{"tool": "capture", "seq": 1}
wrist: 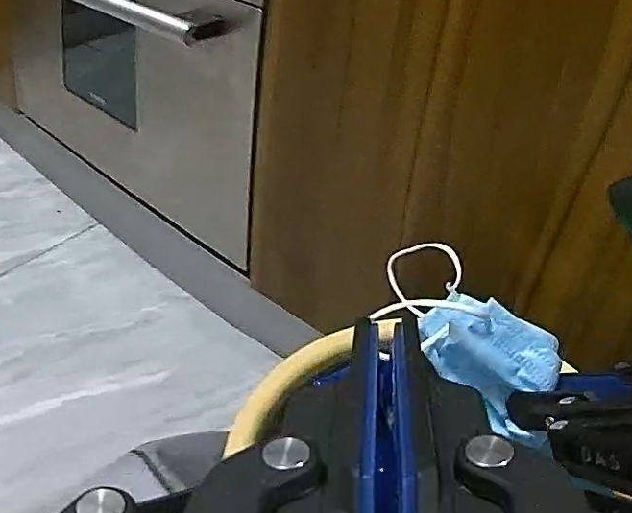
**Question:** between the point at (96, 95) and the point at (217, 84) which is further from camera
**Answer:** The point at (96, 95) is more distant.

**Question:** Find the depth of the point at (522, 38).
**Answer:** Around 36.6 cm.

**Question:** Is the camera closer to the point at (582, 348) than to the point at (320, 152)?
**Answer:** yes

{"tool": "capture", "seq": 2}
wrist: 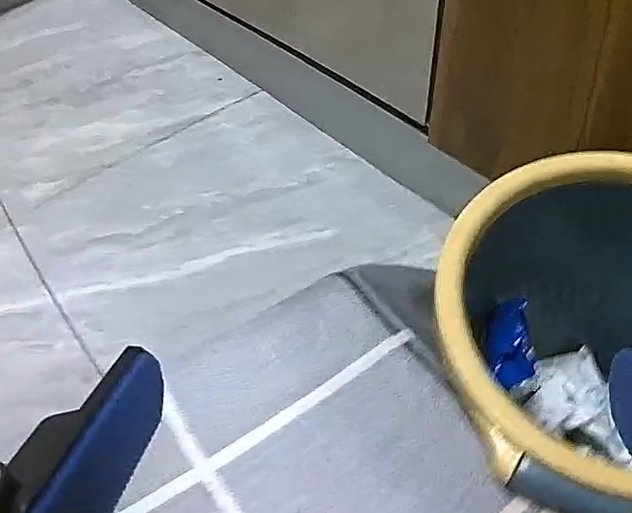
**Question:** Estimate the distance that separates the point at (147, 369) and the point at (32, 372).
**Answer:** Estimated: 57.3 cm.

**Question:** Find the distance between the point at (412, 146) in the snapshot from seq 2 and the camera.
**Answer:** Somewhere near 71.1 cm.

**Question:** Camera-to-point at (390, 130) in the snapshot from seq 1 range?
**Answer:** It's roughly 47.3 cm from the lens.

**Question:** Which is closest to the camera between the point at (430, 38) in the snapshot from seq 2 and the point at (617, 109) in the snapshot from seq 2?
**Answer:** The point at (617, 109) in the snapshot from seq 2.

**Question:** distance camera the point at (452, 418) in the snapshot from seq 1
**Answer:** I'd say 9.5 cm.

